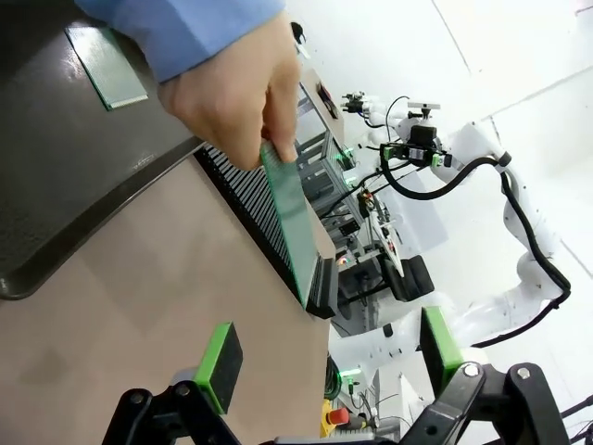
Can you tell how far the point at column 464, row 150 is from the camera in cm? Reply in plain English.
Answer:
Seen from the camera, the point at column 464, row 150 lies at a depth of 74.1 cm.
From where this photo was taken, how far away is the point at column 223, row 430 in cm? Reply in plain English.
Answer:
The camera is separated from the point at column 223, row 430 by 7.9 cm.
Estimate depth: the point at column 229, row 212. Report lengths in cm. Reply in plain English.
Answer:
The camera is separated from the point at column 229, row 212 by 55.7 cm.
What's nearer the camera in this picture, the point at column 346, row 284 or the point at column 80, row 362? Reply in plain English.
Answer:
Looking at the point at column 346, row 284 and the point at column 80, row 362, the camera sits closer to the point at column 80, row 362.
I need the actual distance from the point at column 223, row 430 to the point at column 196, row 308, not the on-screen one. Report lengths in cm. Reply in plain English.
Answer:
The point at column 223, row 430 and the point at column 196, row 308 are 33.3 cm apart.
